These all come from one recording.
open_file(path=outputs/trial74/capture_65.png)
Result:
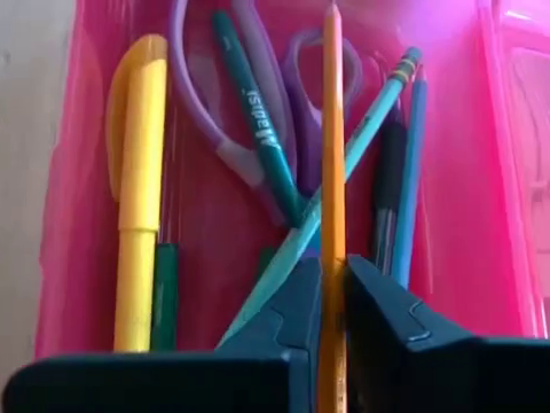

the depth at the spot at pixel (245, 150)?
0.125 m
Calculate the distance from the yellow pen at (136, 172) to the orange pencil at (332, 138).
0.058 m
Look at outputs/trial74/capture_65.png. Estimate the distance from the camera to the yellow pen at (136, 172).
0.112 m
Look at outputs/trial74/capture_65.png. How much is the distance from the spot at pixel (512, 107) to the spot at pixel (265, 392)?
0.196 m
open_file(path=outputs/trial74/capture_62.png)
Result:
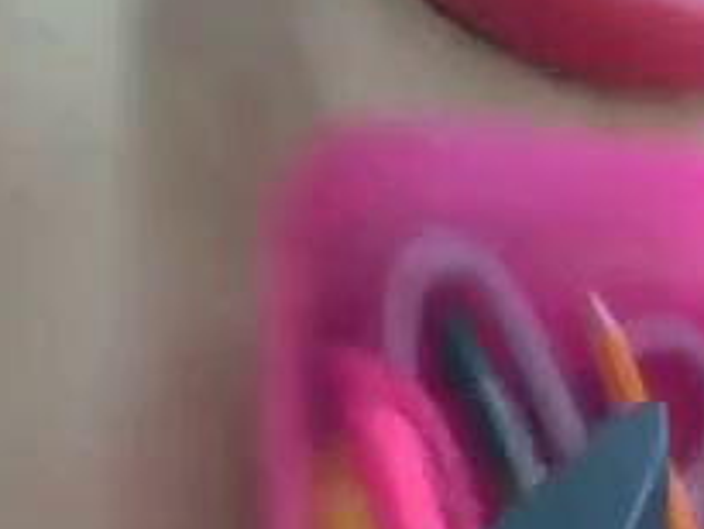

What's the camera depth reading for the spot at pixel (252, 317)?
0.220 m
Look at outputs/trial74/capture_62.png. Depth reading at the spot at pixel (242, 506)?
0.201 m
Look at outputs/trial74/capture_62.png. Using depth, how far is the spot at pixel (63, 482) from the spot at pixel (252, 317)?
0.043 m
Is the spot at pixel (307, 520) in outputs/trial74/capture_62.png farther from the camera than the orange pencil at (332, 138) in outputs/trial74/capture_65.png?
yes
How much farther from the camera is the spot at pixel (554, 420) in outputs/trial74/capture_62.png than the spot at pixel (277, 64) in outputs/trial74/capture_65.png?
0.072 m
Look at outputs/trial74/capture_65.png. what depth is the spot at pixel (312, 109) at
0.135 m
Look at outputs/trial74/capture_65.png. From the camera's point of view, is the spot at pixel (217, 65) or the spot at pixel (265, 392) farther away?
the spot at pixel (217, 65)
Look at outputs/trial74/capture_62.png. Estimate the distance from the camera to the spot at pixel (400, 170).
0.231 m
